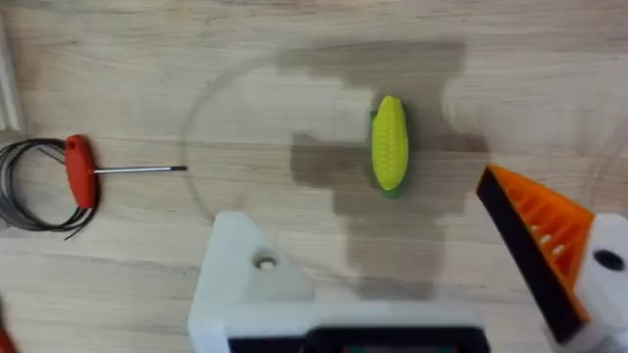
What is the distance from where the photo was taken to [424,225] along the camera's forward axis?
0.359m

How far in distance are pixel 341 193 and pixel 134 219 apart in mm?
227

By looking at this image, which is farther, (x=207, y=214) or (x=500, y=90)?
(x=207, y=214)

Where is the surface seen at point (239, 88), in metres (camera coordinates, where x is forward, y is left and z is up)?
(0.366, 0.073, 0.094)

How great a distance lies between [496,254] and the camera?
1.163 ft

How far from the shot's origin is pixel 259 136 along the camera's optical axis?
36.8 centimetres

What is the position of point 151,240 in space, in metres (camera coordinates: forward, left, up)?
(0.390, 0.174, -0.066)

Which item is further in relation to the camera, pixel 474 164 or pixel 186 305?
pixel 186 305

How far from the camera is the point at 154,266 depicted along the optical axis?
392 millimetres

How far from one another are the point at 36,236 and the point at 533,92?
54.4cm

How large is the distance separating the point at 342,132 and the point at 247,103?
102 millimetres

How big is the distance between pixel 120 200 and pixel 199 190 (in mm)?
91

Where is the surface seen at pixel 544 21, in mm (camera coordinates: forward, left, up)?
(328, -214, 146)

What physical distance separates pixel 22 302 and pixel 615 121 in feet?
2.140

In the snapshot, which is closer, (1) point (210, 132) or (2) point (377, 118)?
(2) point (377, 118)

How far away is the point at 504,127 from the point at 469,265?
0.139 m

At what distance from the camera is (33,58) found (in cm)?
38.7

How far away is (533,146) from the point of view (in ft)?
1.117

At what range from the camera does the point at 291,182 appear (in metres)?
0.369

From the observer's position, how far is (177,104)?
37.5cm

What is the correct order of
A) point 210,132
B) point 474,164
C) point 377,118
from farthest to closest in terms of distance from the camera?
point 210,132, point 474,164, point 377,118

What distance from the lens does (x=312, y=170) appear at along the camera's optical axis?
36.6 cm

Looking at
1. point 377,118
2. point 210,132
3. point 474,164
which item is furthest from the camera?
point 210,132
